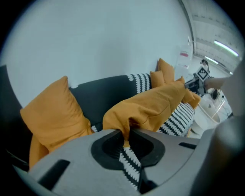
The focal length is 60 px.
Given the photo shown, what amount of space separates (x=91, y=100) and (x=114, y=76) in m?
0.221

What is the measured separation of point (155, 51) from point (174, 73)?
0.488 m

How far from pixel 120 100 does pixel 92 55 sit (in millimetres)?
350

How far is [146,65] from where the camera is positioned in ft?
1.687

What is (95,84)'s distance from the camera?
1.074ft

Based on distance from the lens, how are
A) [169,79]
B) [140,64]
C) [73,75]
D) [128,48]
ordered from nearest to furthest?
[73,75], [128,48], [140,64], [169,79]

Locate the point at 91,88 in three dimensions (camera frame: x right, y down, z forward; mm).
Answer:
(-190, -54, 312)

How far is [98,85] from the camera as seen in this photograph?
13.10 inches

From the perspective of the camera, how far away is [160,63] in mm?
529

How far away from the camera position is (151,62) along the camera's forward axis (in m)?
0.529

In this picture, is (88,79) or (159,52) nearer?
(88,79)

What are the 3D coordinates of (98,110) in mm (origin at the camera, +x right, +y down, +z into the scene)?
(-165, 84, 359)

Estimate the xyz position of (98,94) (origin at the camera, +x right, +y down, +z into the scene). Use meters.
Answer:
(-0.152, -0.025, 0.339)

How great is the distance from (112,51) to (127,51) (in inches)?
4.68

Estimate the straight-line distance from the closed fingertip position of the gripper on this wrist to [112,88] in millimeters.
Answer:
304

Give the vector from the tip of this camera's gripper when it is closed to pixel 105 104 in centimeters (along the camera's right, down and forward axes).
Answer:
(-12.8, -0.6, 26.7)

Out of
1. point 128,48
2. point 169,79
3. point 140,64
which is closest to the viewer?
point 128,48

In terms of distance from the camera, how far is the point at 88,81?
0.327m

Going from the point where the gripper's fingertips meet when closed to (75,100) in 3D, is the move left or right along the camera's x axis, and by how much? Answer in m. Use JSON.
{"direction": "left", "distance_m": 0.258}

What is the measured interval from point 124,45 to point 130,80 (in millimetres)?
260

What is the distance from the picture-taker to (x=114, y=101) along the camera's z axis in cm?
40.7

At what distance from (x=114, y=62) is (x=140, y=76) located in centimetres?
25.5

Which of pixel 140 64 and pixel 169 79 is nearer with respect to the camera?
pixel 140 64

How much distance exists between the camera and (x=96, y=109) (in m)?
0.350

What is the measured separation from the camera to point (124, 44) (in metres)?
0.310

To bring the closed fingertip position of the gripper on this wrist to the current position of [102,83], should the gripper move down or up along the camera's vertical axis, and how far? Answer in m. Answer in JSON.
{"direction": "up", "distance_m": 0.144}

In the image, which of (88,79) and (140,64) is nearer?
(88,79)
